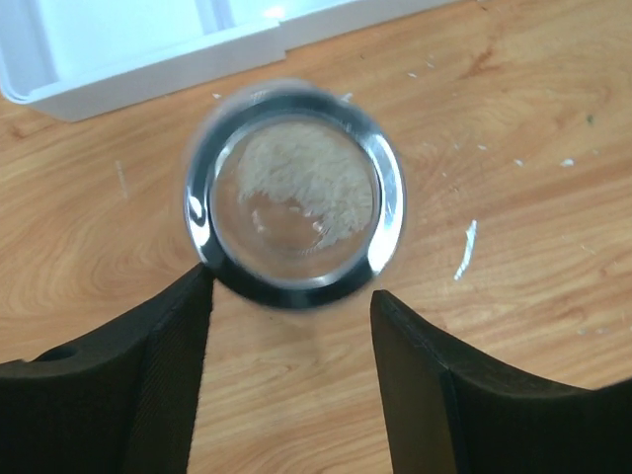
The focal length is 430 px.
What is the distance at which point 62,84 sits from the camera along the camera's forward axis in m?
0.193

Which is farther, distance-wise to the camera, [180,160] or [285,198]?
[180,160]

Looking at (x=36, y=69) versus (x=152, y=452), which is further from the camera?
(x=36, y=69)

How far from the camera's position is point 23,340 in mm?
238

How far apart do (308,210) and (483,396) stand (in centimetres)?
9.6

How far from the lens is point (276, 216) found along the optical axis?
0.146m

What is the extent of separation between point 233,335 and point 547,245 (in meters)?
0.180

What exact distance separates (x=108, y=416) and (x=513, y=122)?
9.43 inches

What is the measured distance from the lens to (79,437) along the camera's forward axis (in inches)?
2.15

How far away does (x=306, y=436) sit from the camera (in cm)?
24.0

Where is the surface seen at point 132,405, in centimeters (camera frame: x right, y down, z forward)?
(-2.9, 2.6, 6.5)

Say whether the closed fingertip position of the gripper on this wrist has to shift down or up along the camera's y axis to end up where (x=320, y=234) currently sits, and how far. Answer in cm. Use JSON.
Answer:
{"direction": "up", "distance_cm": 2.1}

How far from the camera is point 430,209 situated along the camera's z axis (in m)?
0.236

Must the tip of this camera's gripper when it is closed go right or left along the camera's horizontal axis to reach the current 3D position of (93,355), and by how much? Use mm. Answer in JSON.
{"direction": "left", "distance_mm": 37}

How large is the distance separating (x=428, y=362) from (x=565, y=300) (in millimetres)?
190

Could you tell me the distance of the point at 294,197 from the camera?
14.7 centimetres

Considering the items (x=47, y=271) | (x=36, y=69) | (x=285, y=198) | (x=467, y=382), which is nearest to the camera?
(x=467, y=382)

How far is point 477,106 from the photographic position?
9.20 inches

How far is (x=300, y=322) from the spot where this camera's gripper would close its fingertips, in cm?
9.3

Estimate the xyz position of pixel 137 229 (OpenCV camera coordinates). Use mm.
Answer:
(-100, -4, 236)

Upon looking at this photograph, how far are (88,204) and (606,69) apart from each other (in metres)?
0.294

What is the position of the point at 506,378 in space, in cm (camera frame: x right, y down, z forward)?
(3.3, 2.5, 7.6)

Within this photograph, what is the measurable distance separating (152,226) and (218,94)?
8.2 cm

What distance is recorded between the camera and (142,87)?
21.5 cm

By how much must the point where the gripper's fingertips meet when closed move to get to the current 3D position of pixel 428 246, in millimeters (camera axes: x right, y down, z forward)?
(67, -15, 87)

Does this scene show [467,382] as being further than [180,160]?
No

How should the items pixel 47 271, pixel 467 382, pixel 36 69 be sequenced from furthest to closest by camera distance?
pixel 47 271 > pixel 36 69 > pixel 467 382
